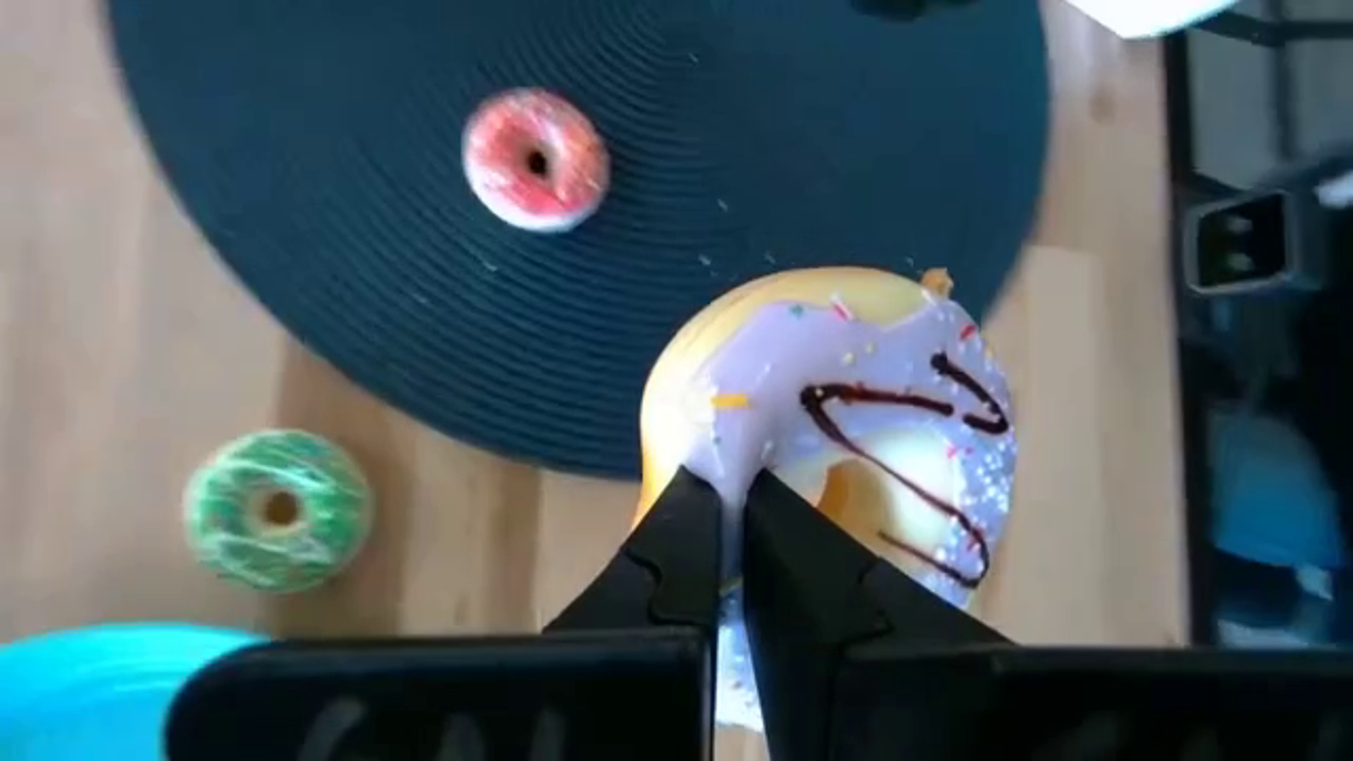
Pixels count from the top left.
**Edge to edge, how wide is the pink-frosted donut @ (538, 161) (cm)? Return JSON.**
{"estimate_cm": 5.3}

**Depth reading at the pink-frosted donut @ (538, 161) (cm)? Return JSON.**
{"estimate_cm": 24.9}

